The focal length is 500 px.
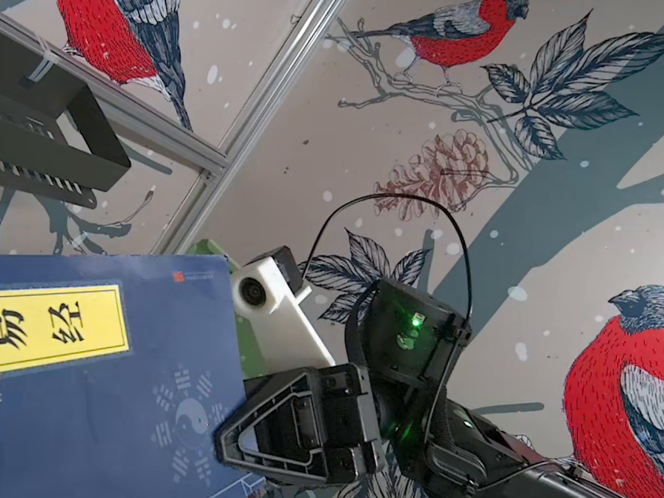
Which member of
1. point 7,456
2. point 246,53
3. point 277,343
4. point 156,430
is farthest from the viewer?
point 246,53

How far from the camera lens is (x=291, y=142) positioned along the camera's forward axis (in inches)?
35.50

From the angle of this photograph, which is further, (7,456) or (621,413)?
(621,413)

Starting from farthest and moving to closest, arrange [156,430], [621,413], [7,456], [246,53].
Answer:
1. [246,53]
2. [621,413]
3. [156,430]
4. [7,456]

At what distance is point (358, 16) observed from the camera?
2.921 ft

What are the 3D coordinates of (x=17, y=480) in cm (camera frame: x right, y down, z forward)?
(-11.1, 7.6, 15.1)

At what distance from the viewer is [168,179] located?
84.6 centimetres

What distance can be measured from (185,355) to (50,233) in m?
0.558

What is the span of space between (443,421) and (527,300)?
0.439m

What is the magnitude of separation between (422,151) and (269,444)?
0.613 m

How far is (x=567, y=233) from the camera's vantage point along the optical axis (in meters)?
0.780

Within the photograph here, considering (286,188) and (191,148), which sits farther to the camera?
(286,188)

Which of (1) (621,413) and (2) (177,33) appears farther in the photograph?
(1) (621,413)

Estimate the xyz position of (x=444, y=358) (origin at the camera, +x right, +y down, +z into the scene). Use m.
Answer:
(0.076, 0.075, 0.386)

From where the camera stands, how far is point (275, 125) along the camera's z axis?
0.912 metres

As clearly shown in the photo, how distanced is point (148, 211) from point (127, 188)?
82 mm

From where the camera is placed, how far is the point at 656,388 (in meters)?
0.747

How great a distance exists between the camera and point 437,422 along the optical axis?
1.268 ft

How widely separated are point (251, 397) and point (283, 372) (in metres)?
0.030

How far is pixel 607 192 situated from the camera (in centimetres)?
77.2

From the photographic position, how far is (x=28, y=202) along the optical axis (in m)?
0.620

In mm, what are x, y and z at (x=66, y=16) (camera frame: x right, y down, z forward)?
(-294, -242, 530)

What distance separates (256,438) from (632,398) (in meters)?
0.627
